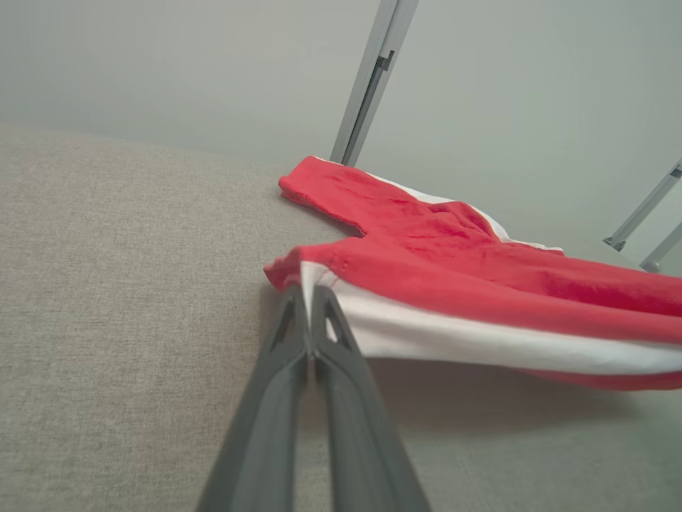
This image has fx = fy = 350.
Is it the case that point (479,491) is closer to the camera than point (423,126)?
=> yes
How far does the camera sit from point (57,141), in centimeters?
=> about 30.6 cm
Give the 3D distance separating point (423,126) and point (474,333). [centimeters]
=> about 72.9 cm
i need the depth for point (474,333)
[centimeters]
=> about 13.1 cm
